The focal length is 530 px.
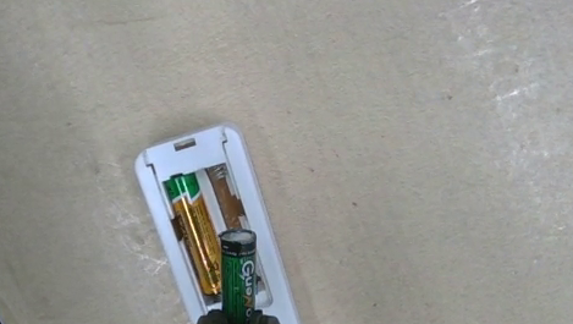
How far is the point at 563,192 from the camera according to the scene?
0.20 m

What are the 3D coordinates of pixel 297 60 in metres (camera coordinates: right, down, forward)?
(0.003, -0.033, 0.182)

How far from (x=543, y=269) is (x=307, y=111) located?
4.18 inches

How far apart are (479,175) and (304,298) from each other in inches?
3.02

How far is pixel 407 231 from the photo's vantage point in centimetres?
19.4

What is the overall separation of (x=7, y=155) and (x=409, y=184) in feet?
0.47

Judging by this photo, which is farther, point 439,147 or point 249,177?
point 439,147

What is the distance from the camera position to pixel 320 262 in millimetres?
195

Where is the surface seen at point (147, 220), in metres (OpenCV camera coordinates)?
(-0.051, 0.021, 0.188)

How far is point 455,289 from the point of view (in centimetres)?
19.9

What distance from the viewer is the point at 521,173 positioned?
0.634ft

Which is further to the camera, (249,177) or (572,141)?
(572,141)

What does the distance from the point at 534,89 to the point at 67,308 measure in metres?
0.18

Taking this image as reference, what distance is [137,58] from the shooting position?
17.9 centimetres

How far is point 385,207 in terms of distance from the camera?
0.631 feet

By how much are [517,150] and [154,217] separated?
12.7cm

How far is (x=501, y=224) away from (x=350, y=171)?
59 millimetres

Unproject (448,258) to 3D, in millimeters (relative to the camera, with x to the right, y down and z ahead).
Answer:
(60, 36, 197)

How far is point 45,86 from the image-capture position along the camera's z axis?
0.587ft

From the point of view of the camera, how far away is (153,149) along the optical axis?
16.6cm
